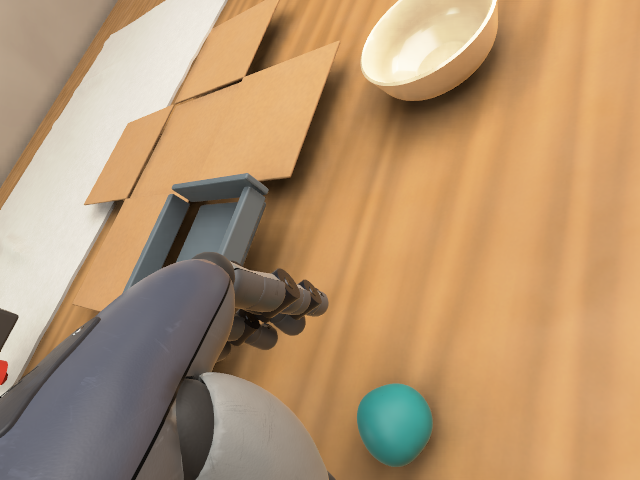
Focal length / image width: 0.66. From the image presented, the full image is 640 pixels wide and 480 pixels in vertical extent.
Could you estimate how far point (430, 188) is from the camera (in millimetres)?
310

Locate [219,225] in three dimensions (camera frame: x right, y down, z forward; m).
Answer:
(-0.088, -0.013, 0.376)

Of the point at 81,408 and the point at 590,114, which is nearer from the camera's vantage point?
the point at 81,408

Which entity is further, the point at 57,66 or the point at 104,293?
the point at 57,66

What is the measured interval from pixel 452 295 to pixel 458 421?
0.072 meters

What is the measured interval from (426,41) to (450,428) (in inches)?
12.07

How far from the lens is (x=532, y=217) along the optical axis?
0.835 feet

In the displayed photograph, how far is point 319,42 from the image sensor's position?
507 millimetres

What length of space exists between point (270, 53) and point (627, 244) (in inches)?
19.31

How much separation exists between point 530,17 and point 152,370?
365 millimetres

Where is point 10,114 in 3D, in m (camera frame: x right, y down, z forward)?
(-0.946, -0.384, 1.310)

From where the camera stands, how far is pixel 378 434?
0.696ft

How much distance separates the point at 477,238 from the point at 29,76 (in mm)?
1565

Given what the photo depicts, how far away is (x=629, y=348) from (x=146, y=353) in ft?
0.694

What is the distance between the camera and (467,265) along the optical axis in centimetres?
26.6

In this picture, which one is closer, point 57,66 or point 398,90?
point 398,90

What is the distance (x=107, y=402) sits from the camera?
78 millimetres

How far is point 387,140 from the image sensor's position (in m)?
0.360

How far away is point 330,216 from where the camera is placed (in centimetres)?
36.0

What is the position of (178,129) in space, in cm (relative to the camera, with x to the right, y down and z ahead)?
(-19.3, -15.1, 58.4)

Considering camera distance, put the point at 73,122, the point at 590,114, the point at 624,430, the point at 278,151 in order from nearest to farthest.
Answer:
the point at 624,430 < the point at 590,114 < the point at 278,151 < the point at 73,122

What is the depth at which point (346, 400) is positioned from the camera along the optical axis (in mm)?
274

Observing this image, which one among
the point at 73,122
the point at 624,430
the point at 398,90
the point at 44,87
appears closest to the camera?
the point at 624,430
